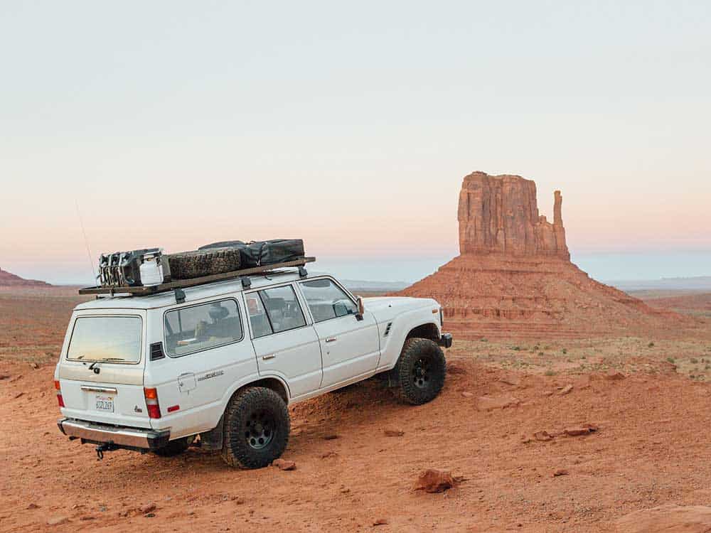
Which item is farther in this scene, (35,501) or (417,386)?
(417,386)

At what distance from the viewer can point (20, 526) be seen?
5742mm

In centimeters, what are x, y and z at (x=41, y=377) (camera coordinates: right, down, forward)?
(-649, 228, 1363)

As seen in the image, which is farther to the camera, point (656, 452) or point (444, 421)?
point (444, 421)

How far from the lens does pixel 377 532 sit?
197 inches

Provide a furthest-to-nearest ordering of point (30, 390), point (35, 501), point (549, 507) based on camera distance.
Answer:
point (30, 390), point (35, 501), point (549, 507)

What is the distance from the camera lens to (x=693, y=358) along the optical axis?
14.8m

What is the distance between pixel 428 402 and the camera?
9328 millimetres

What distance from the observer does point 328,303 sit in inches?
325

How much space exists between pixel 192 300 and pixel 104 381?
1205 mm

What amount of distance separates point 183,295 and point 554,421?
4.73 m

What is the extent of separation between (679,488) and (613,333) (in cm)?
5582

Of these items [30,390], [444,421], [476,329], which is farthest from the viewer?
[476,329]

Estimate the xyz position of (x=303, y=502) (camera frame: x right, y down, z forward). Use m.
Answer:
(-0.47, 2.12, 5.91)

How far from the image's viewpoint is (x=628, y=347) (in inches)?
853

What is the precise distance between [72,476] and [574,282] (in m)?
72.0

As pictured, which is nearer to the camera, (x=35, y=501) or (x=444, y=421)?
(x=35, y=501)

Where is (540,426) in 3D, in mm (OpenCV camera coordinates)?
(2244, 1942, 7992)

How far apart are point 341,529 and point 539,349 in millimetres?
18929

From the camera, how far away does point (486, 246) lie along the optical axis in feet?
260

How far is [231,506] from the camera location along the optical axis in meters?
5.92

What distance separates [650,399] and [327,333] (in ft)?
14.4

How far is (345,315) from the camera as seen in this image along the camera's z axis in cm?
836
